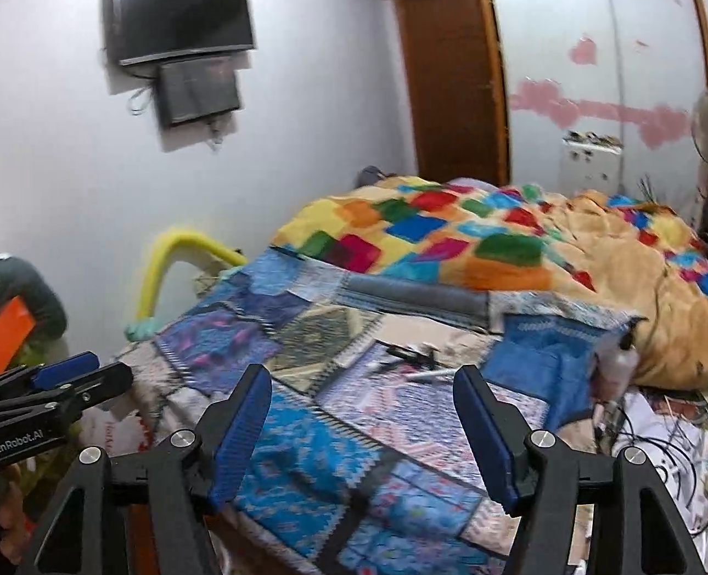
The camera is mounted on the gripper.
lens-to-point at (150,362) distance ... 585 millimeters
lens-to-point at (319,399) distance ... 505 millimeters
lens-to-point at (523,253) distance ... 650 millimeters
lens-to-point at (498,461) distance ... 76 millimeters
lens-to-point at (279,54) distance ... 1528 millimeters
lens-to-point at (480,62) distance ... 2149 millimeters
